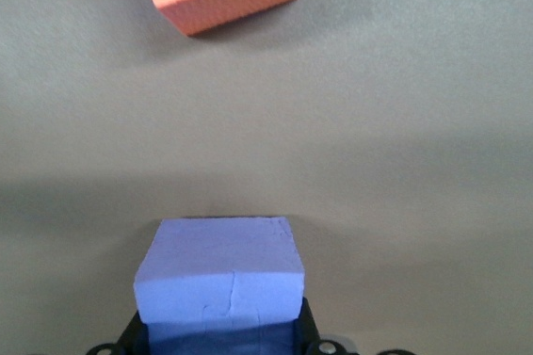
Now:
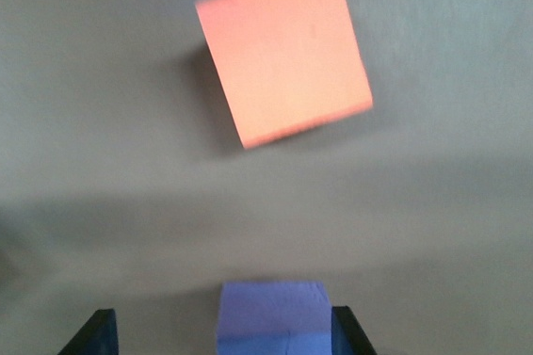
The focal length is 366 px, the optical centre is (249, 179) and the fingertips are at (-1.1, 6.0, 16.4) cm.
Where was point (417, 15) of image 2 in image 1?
out of view
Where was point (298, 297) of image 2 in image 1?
[254, 232]
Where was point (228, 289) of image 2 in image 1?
[165, 227]
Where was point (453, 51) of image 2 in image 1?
out of view
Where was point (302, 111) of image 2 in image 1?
out of view
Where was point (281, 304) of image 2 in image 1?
[230, 242]
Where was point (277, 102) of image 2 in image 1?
out of view
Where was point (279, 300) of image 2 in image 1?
[228, 238]
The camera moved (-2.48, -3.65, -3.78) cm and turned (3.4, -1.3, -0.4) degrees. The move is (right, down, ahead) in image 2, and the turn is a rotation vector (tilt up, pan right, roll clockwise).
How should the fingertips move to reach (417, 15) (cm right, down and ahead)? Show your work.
Same point in image 1: out of view, so can't triangulate
Depth ≈ 20.7 cm
Right of the camera ≈ 9.6 cm
Down from the camera ≈ -9.4 cm
Offset = (right, down, depth) - fingertips = (9.6, -9.4, 20.7) - (-1.1, 6.0, 16.4) = (10.7, -15.4, 4.3) cm
Would the fingertips close on that exact spot? no
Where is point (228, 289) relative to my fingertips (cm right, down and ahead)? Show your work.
Same point in image 1: (165, 227)
Lens distortion: small
With the camera's turn undone = (165, 227) rotated by (-3.4, 1.3, 0.4) degrees = (173, 248)
Shift in x = 173 - 228 = -55 px
Pixels from centre = 173 - 249 = -76 px
Depth = (focal length * move right - pixels from centre * move ahead) / shift = (366 * (-2.48) - (-76) * (-3.78)) / (-55) = (-907.68 - 287.28) / (-55) = -1194.96 / (-55) = 21.7 cm
Right of the camera = (x - centre x) * depth / focal length = (228 - 249) * 21.7 / 366 = -1.2 cm
Down from the camera = (y - centre y) * depth / focal length = (289 - 179) * 21.7 / 366 = 6.5 cm
Offset = (right, down, depth) - fingertips = (-1.2, 6.5, 21.7) - (-1.1, 6.0, 16.4) = (-0.1, 0.5, 5.3) cm
Would the fingertips close on that exact spot? no
